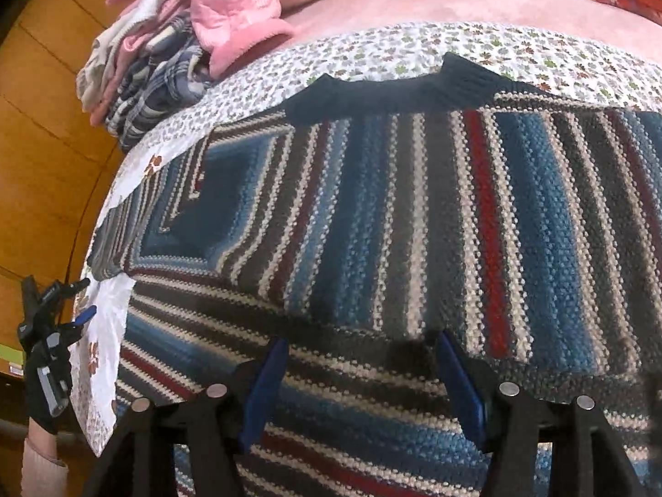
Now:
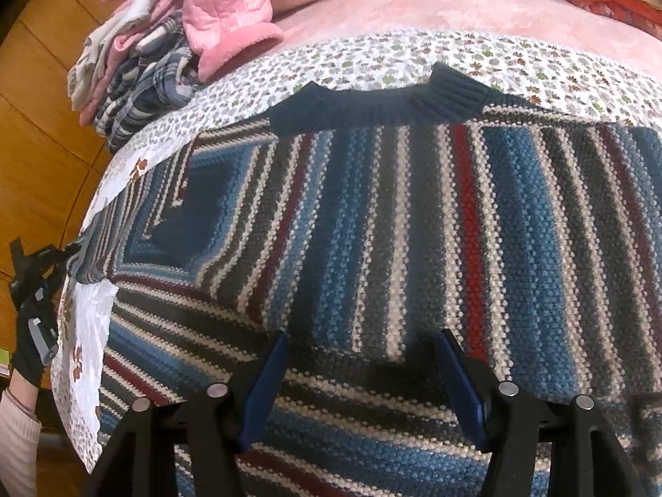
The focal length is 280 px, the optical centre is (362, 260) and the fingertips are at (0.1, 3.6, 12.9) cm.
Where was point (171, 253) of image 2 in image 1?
[190, 243]
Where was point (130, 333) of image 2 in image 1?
[148, 324]
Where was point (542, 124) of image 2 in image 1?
[552, 110]
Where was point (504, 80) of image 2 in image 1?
[514, 69]
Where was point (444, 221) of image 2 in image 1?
[462, 202]
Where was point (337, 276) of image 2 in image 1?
[358, 258]
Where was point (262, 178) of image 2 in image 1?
[280, 167]
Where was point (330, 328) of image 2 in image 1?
[351, 307]
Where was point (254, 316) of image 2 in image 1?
[276, 299]
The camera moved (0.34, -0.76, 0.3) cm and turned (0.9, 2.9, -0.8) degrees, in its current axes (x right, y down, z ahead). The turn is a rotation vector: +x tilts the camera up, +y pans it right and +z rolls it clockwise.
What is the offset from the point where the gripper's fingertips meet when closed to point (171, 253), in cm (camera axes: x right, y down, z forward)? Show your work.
Same point in image 1: (190, 243)
Lens distortion: too large to triangulate
Depth: about 21.3 cm
Right of the camera: about -17.4 cm
Down from the camera: about -0.7 cm
From the fingertips = (right, down, depth) - fingertips = (-17.4, -0.7, 21.3) - (0.1, 3.6, 12.9) = (-17.5, -4.3, 8.4) cm
If I closed now, would that point be between the fingertips? no
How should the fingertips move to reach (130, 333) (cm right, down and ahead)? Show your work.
Same point in image 1: (148, 324)
Lens distortion: too large to triangulate
Depth: about 19.7 cm
Right of the camera: about -22.6 cm
Down from the camera: about 7.1 cm
From the fingertips = (right, down, depth) - fingertips = (-22.6, 7.1, 19.7) - (0.1, 3.6, 12.9) = (-22.7, 3.5, 6.8) cm
If I closed now, would that point be between the fingertips? no
